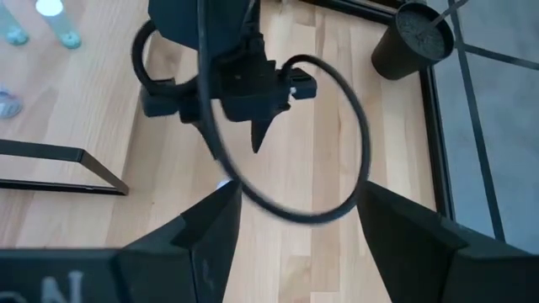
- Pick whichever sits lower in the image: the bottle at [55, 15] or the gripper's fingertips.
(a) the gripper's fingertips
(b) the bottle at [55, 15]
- a
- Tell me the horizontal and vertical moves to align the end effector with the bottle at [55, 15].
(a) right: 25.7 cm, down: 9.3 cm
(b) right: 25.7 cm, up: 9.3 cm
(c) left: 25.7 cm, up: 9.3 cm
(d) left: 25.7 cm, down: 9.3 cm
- c
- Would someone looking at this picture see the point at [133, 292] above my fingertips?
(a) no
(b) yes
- a
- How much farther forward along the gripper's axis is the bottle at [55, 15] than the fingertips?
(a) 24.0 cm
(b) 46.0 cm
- a
